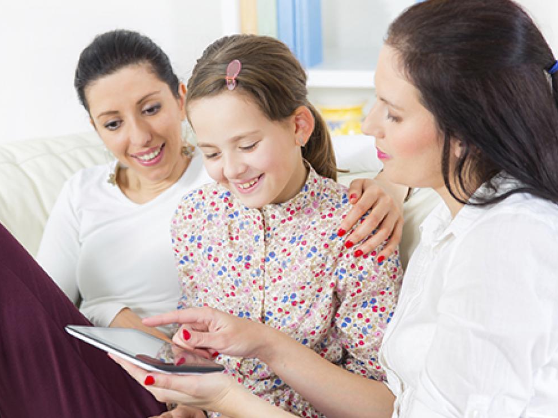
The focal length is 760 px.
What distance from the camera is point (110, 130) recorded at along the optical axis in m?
1.60

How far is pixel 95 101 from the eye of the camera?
1589 millimetres

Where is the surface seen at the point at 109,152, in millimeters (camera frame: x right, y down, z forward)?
(-465, -156, 2079)

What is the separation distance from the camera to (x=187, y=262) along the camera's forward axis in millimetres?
1421

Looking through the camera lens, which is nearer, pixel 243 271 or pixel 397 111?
pixel 397 111

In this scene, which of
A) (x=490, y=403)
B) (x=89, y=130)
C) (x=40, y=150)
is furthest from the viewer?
(x=89, y=130)

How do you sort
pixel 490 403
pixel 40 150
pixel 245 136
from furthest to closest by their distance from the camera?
pixel 40 150 → pixel 245 136 → pixel 490 403

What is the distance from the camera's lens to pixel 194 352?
1.17m

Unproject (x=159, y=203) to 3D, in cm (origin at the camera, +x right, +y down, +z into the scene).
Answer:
(-26, -1, 167)

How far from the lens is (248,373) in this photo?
1333 millimetres

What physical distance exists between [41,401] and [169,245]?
1.50 feet

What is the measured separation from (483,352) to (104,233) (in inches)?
40.4

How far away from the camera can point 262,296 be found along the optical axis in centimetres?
134

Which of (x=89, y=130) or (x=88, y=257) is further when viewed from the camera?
(x=89, y=130)

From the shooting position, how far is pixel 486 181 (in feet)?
3.12

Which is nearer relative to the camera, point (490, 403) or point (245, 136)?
point (490, 403)

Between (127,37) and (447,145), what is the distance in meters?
0.91

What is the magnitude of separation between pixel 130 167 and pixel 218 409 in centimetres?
70

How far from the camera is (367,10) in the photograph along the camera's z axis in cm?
259

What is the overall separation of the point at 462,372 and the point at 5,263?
2.59 ft

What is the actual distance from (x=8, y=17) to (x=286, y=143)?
1.74m

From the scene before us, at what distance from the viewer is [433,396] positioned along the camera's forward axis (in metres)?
0.91

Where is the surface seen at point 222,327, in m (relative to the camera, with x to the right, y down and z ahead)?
(-0.09, 0.18, 1.15)
